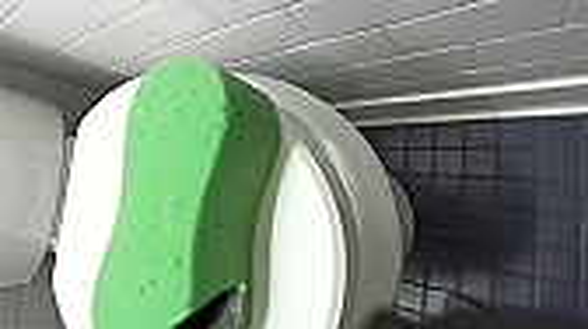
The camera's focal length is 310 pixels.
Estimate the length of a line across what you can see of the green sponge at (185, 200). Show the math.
Physical size: about 10.3 cm
Edge pixels: (125, 189), (255, 214)
Apparent size = sqrt((255 - 125)^2 + (214 - 189)^2) = 132 px
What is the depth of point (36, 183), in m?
0.505
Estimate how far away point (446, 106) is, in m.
0.536
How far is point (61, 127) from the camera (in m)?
0.544
